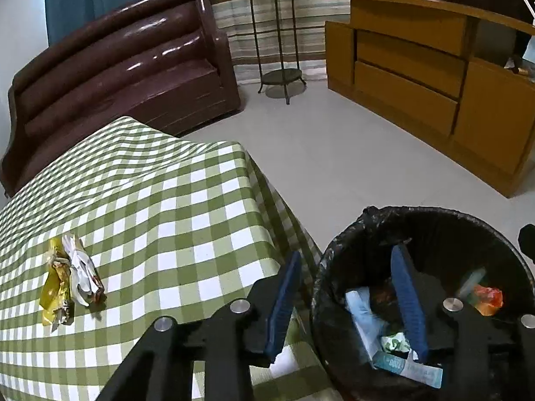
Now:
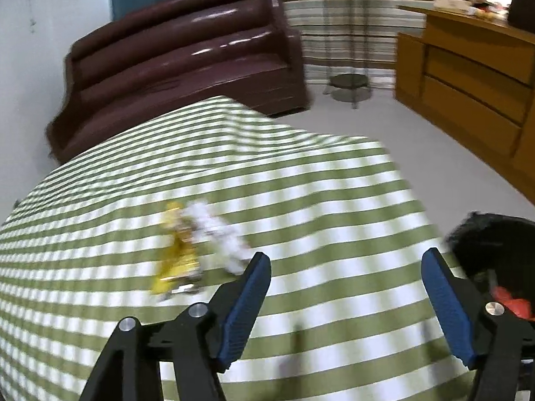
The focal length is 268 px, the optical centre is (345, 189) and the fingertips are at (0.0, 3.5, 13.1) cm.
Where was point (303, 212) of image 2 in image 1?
[144, 237]
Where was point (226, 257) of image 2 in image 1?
[76, 290]
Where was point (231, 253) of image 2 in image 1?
[78, 287]
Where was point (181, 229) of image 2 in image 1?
[57, 264]
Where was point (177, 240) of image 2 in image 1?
[56, 275]
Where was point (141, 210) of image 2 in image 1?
[42, 247]
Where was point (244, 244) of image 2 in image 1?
[94, 277]
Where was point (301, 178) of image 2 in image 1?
[150, 200]
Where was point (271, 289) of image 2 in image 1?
[108, 321]
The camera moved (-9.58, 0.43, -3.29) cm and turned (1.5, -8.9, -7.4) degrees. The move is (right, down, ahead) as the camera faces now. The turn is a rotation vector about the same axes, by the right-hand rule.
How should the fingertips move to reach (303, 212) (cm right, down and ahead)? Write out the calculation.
Same point in image 1: (144, 237)
Lens distortion: too large to triangulate
Estimated depth: about 21.1 cm
Right of the camera = (x - centre x) * depth / focal length = (303 - 345) * 21.1 / 268 = -3.3 cm
Down from the camera = (y - centre y) * depth / focal length = (212 - 189) * 21.1 / 268 = 1.8 cm
Offset = (right, down, depth) - fingertips = (-3.3, 1.8, 21.1) - (0.0, 3.5, 13.1) = (-3.3, -1.7, 8.0) cm
Would the fingertips close on that exact spot? no
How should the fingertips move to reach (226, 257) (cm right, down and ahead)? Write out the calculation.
Same point in image 1: (76, 290)
Lens distortion: too large to triangulate
Estimated depth: about 15.8 cm
Right of the camera: about -7.8 cm
Down from the camera: about 4.4 cm
Offset = (right, down, depth) - fingertips = (-7.8, 4.4, 15.8) - (0.0, 3.5, 13.1) = (-7.8, 0.9, 2.7) cm
Would the fingertips close on that exact spot? no
